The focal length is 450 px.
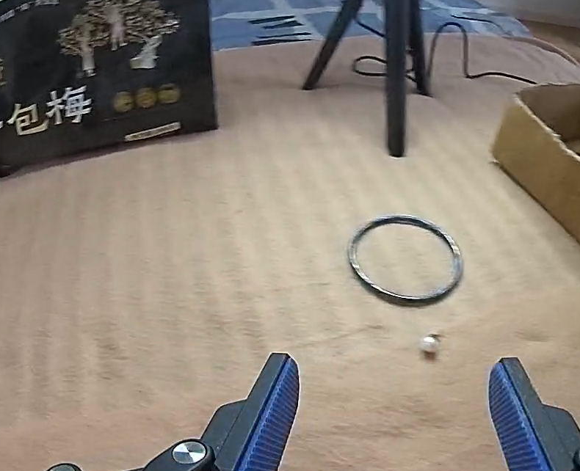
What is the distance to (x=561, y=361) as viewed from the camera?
21.6 cm

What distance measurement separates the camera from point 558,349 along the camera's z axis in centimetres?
22.1

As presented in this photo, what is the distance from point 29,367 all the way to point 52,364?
0.053 ft

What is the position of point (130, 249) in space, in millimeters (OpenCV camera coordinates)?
(-106, 8, 285)

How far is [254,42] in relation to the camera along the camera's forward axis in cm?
54.7

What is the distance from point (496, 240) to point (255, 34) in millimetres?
441

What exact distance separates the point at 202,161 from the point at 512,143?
0.242m

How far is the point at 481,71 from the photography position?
478 millimetres

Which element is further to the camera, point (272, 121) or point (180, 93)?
point (272, 121)

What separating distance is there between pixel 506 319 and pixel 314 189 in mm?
160

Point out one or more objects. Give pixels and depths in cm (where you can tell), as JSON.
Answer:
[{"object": "black printed bag", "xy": [84, 70], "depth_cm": 31.8}, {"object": "black tripod", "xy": [396, 45], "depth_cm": 32.9}, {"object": "dark ring bangle", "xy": [406, 261]}]

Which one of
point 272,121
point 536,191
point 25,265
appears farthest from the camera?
point 272,121

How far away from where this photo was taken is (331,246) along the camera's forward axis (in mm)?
283

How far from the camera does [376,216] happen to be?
303 mm

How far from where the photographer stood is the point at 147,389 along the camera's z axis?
0.216 metres

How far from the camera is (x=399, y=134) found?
1.173 feet

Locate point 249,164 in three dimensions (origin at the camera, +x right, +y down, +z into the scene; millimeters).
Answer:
(-31, -54, 343)

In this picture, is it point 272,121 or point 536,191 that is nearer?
point 536,191
